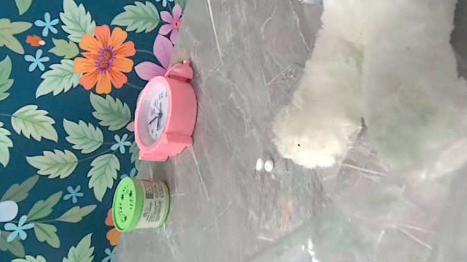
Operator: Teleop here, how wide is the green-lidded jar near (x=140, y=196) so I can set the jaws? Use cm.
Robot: 7.9 centimetres
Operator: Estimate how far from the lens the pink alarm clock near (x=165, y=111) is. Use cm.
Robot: 55.9 centimetres
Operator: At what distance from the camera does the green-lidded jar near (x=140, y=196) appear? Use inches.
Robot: 21.7 inches
